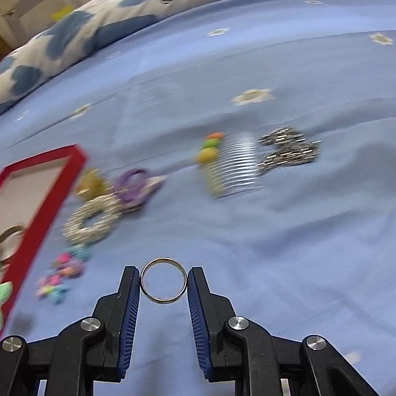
(1) The point at 95,24 farther than the point at 217,110 by (centimetres)?
Solution: approximately 37.2 centimeters
(2) What is the distance between the camera and the point at 214,341 (centimetres)?
Solution: approximately 7.5 centimeters
(3) the camera and the point at 259,315 more than 30 centimeters apart? (yes/no)
Solution: no
(4) What depth would a depth sensor at the camera report for the point at 13,154 (centimetres)?
Solution: approximately 47.3 centimeters
(5) How far back from the point at 309,236 is the point at 90,268 along the optical axis (centimetres)?
Solution: approximately 4.3 centimeters
